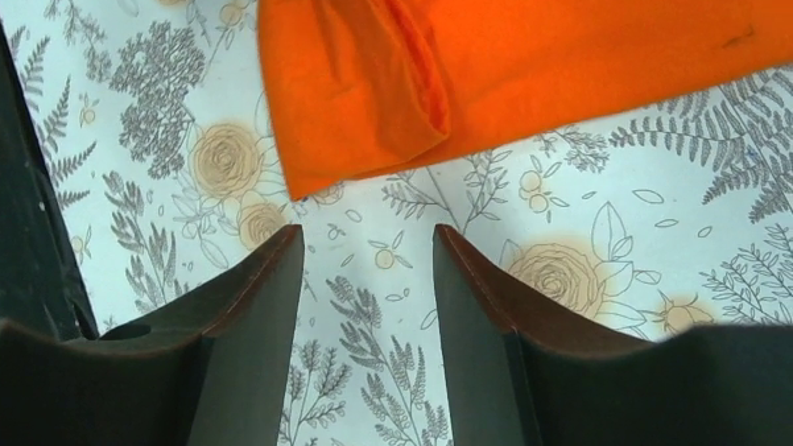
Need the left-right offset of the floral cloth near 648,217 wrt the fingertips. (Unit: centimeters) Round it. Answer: Right by 12 cm.
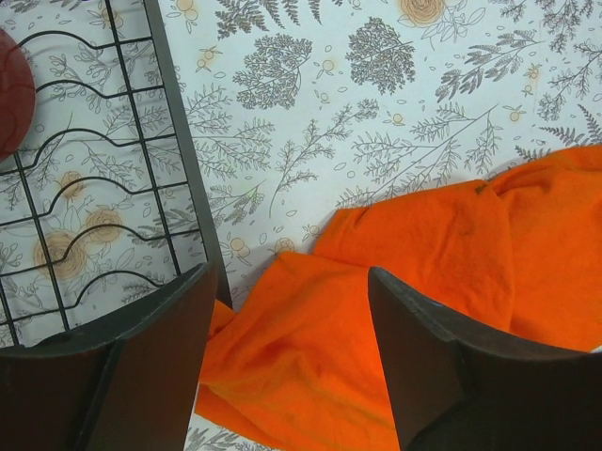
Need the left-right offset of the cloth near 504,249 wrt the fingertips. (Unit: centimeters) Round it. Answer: Right by 16 cm.
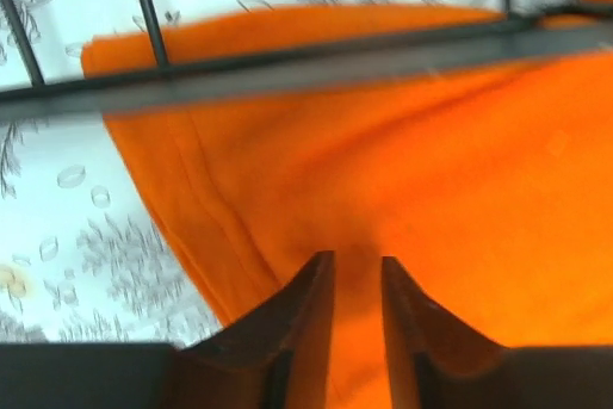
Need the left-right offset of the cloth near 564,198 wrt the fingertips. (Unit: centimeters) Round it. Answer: Right by 7 cm.
